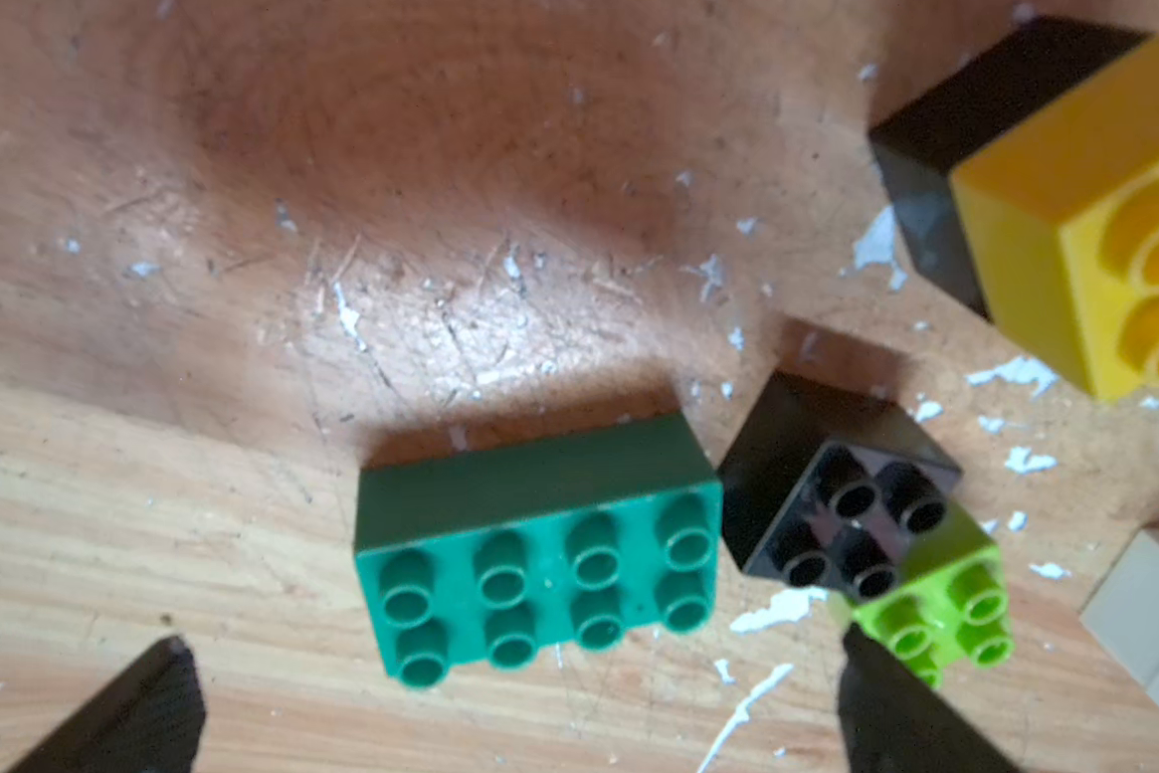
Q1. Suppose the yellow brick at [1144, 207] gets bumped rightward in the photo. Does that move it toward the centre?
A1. No.

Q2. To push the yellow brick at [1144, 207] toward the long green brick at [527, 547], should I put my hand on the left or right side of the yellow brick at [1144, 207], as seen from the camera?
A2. Right.

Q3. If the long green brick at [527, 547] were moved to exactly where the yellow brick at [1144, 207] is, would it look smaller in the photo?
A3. No.

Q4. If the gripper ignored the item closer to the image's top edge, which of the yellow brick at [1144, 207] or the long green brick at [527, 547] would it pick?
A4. The long green brick.

